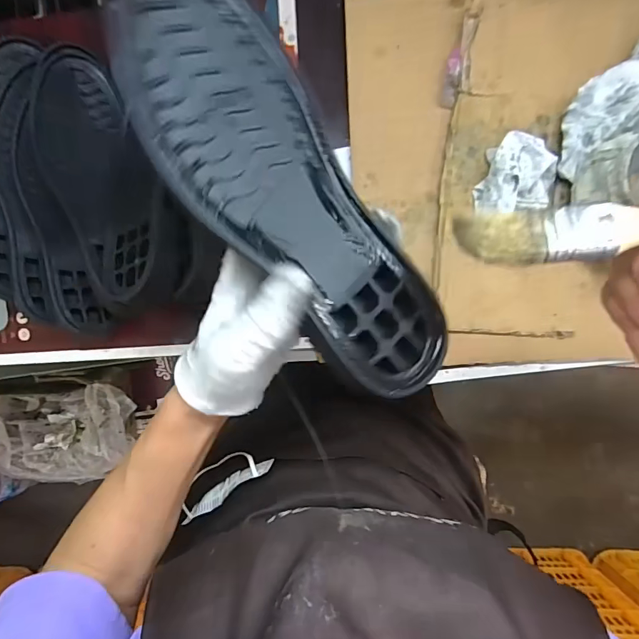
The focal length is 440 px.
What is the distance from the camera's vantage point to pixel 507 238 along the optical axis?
0.597 ft

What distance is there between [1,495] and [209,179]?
127.1 centimetres

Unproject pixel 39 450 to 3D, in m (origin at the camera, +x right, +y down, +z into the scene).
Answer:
(-0.682, 0.318, 0.992)

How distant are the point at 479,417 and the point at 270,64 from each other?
45.44 inches

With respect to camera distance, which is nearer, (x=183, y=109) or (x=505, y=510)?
(x=183, y=109)

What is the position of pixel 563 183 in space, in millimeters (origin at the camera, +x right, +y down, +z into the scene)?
(194, -106, 391)

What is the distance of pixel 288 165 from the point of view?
222 mm

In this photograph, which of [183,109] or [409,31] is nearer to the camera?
[183,109]

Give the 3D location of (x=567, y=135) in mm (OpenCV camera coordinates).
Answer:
(190, -138, 381)

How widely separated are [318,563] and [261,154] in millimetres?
188

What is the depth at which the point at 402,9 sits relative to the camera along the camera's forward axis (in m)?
0.408

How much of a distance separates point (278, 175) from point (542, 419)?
112.7 centimetres

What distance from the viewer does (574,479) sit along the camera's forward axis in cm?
106.9

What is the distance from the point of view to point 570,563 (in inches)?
42.82

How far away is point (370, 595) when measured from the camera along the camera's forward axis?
0.175 meters

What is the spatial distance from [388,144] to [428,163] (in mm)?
37

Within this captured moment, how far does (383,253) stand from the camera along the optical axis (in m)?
0.227

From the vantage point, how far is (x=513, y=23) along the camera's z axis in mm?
400

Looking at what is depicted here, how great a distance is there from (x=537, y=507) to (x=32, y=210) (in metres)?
1.243

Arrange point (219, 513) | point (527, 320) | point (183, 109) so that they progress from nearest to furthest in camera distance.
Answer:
point (183, 109), point (219, 513), point (527, 320)

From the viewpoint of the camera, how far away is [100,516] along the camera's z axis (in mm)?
274

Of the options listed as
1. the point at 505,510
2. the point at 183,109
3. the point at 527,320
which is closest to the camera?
the point at 183,109
